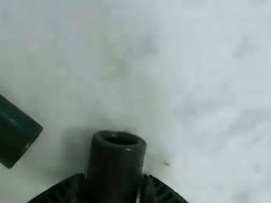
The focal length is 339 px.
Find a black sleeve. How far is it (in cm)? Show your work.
Position in the image: (115, 157)
Opposite edges: (85, 181), (137, 190)
Apparent size = sqrt((137 - 85)^2 + (190 - 181)^2) = 53 px
Physical size ≈ 1.9 cm
Distance = focal length * physical size / apparent size = 339 * 1.9 / 53 = 12.2 cm
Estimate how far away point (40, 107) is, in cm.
12.0
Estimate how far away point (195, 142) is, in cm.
12.1
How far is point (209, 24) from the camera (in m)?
0.110
